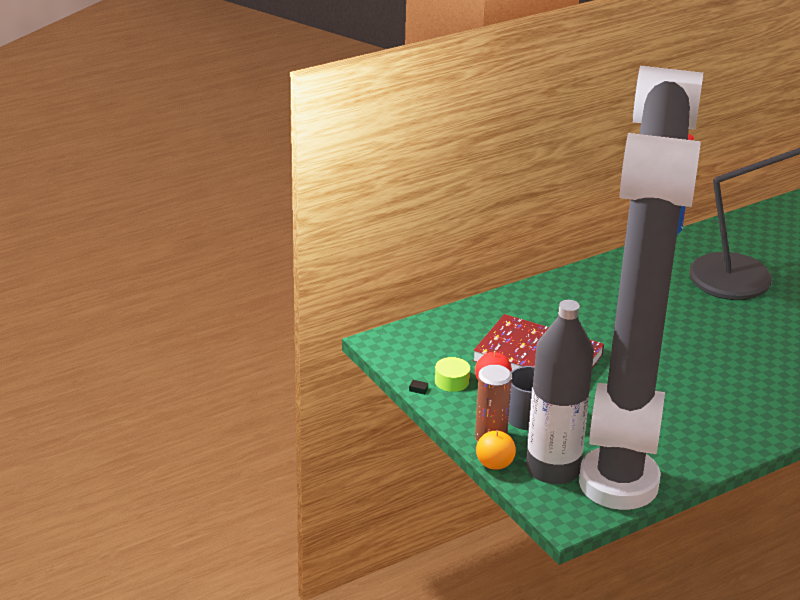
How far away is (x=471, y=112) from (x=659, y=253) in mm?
742

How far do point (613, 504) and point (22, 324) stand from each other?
2.194 metres

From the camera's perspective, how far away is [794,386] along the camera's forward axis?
2747mm

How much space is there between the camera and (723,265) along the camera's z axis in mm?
3041

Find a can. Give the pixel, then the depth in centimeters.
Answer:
(493,400), 252.7 centimeters

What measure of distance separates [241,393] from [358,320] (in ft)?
3.244

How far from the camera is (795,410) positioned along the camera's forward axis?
8.821 feet

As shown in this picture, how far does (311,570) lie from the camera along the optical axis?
130.41 inches

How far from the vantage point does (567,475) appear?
2506mm

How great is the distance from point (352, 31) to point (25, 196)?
1.532 m

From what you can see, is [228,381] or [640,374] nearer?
[640,374]

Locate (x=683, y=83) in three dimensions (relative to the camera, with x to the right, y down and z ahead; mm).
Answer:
(461, -352, 2574)

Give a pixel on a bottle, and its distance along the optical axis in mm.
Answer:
(560,398), 2418 mm

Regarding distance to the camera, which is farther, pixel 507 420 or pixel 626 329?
pixel 507 420

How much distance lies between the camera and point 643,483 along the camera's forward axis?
2463 mm

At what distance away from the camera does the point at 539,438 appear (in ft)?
8.124

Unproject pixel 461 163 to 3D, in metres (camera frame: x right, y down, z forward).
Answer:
(0.116, -0.257, 2.982)

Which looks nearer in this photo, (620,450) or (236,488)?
(620,450)

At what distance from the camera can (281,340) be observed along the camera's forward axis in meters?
4.150
